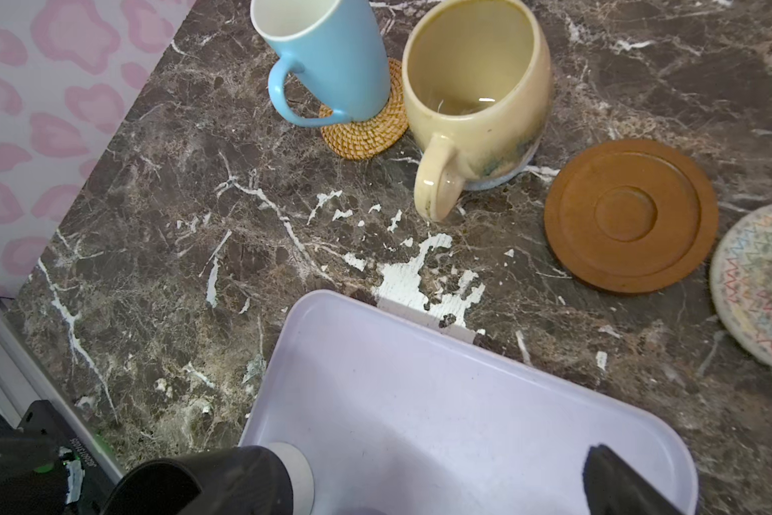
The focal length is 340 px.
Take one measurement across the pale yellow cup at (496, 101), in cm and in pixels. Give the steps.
Real size ≈ 9.1 cm
Opposite edges: (406, 110), (551, 96)
Size in pixels = √((551 − 406)² + (110 − 96)²) = 146 px
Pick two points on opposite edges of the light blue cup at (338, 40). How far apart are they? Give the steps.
Real size ≈ 8.1 cm
Opposite edges: (278, 55), (378, 31)
Size in pixels = √((378 − 278)² + (55 − 31)²) = 103 px
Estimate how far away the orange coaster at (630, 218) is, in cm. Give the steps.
Real size ≈ 10.7 cm
Opposite edges: (631, 140), (631, 292)
Size in pixels = 292 − 140 = 152 px
Distance from the camera = focal length × real size / size in pixels = 340 × 10.7 / 152 = 23.9 cm
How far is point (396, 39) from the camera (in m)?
0.353
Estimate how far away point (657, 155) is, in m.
0.242
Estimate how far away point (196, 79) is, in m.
0.430
